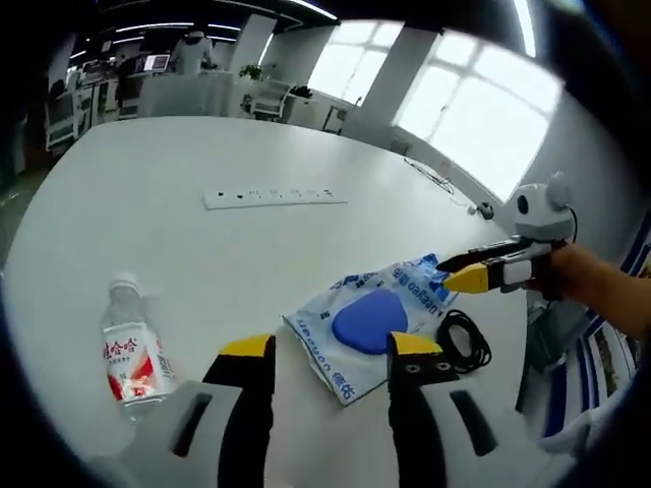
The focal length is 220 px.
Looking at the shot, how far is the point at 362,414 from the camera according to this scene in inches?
6.06

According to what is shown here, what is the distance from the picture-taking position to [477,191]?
1840 millimetres

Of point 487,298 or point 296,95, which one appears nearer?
point 487,298

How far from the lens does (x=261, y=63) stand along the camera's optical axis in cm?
396.1

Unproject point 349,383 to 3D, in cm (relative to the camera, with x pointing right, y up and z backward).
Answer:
(1.7, -13.2, -16.7)

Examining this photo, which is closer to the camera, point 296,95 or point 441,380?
point 441,380

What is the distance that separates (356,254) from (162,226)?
0.29 metres

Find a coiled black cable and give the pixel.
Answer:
(463, 341)

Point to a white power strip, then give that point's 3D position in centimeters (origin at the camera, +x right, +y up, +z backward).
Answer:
[273, 195], at (-10.4, 8.2, -36.6)

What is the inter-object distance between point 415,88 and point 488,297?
2.81 meters

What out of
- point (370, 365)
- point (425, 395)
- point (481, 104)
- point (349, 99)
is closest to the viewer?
point (425, 395)

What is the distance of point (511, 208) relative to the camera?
158.6 centimetres

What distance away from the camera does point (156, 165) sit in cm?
29.5

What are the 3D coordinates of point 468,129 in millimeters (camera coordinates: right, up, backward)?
(1523, 1248, -1781)

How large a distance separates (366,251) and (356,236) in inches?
1.42

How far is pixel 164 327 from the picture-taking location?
140 mm

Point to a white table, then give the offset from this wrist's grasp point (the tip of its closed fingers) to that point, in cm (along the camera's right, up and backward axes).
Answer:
(203, 153), offset (-28.6, 25.1, -26.8)

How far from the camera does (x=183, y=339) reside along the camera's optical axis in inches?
5.65

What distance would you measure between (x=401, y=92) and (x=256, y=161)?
2.75 m

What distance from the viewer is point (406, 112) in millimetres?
2310
